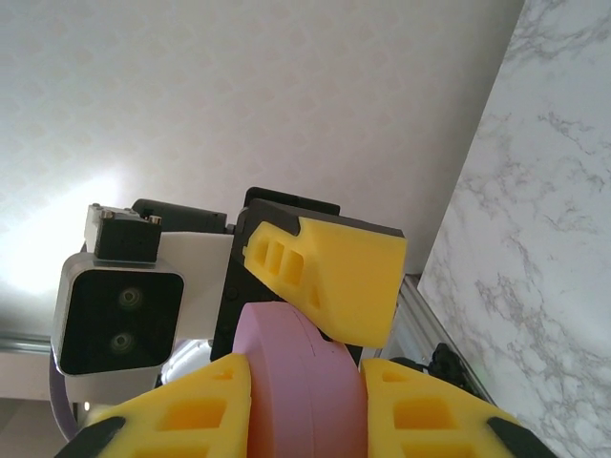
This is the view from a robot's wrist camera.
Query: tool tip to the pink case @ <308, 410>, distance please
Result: 2.3 centimetres from the fingertips.
